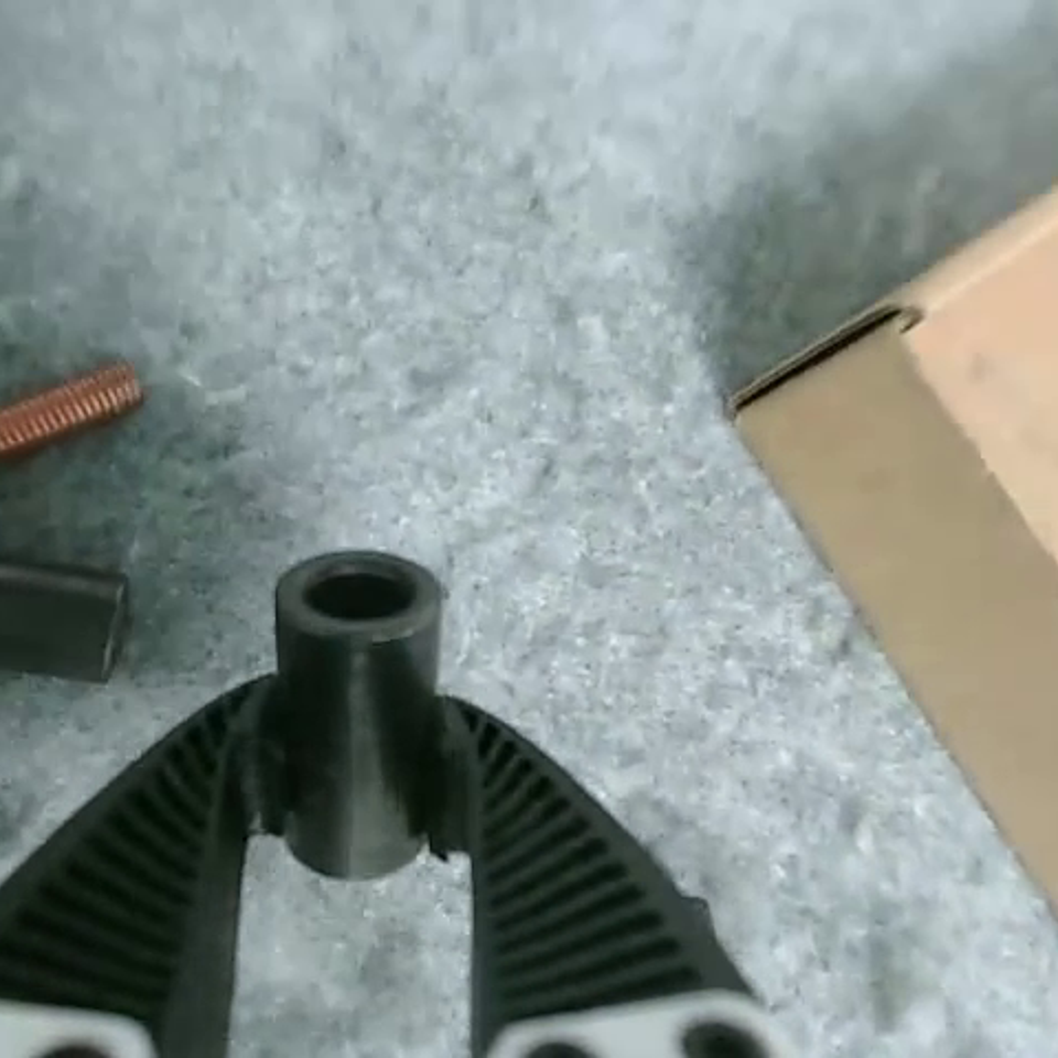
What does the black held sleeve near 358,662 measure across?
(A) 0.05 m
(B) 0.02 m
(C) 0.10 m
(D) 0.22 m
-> B
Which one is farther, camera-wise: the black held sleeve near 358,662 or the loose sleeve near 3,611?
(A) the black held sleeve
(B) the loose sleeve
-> B
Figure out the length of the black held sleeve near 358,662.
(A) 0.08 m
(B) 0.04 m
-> B
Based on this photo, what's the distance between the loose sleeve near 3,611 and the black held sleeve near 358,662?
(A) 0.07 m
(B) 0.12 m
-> A
